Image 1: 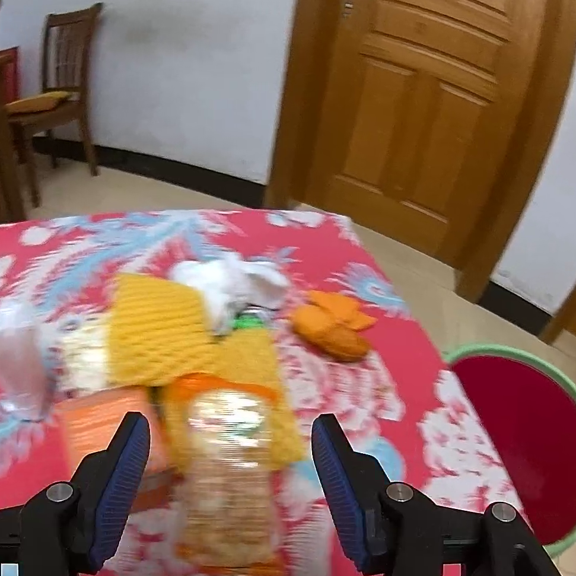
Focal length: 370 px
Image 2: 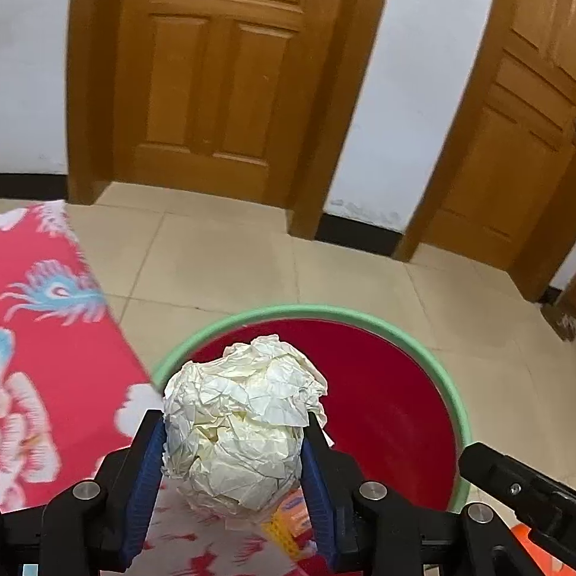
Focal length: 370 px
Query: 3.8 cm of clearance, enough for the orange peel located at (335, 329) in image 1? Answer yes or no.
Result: no
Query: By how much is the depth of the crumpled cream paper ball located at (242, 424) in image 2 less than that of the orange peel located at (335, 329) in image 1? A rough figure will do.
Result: 15 cm
